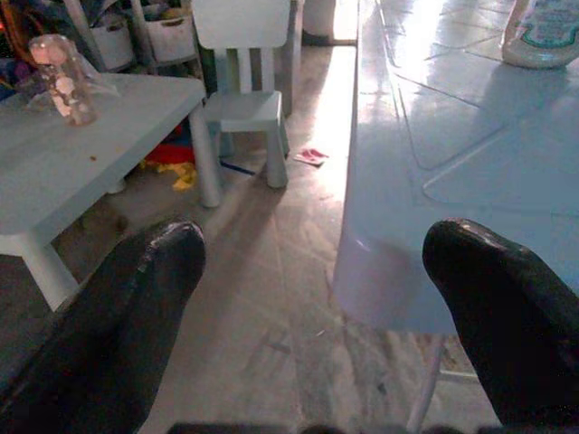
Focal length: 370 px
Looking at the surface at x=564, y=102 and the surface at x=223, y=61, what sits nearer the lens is the surface at x=564, y=102.
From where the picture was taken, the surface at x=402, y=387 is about 84.2cm away.
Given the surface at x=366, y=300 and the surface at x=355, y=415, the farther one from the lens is the surface at x=355, y=415.
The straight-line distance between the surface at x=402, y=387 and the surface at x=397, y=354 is 7.8cm.
